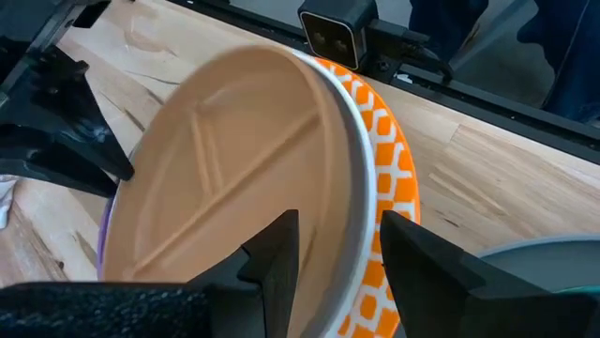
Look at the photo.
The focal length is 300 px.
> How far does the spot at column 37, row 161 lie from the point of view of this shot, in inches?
7.5 in
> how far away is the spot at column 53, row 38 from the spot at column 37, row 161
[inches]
3.1 in
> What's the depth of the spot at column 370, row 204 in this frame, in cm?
12.8 cm
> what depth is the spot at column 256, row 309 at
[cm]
5.5 cm
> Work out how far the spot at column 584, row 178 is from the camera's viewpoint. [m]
0.162 m
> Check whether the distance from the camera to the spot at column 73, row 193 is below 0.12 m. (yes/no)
no
